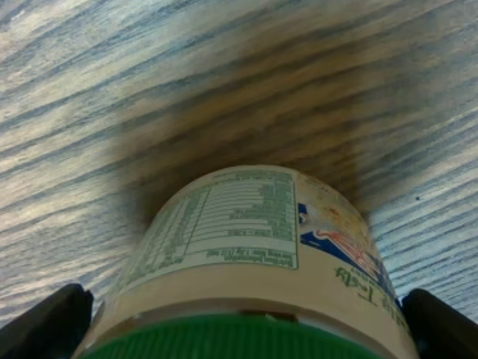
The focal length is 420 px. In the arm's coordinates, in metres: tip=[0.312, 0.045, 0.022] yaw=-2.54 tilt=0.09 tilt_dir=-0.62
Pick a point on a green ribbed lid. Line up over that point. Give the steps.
Green ribbed lid: pixel (217, 350)
Where the gripper would land: (258, 238)
Gap right in the image: about -0.004 m
Gap up in the image: about 0.021 m, after correcting for the viewing angle (in raw pixels, the point is below the landing spot)
Image right, in the arm's axes = (cos(yaw), sin(yaw)) = (cos(-2.54), sin(-2.54)) = (-0.824, -0.566)
Image up, in the arm's axes = (-sin(yaw), cos(yaw)) = (0.566, -0.824)
Move = gap right * image right + gap up * image up = -0.004 * (-0.824, -0.566) + 0.021 * (0.566, -0.824) = (0.015, -0.015) m
Target = tip + move = (0.312, 0.045) + (0.015, -0.015) = (0.327, 0.030) m
Distance to move = sqrt(0.015^2 + (-0.015)^2) = 0.021 m
Already lined up (within 0.02 m)? 0.021 >= 0.02, so no
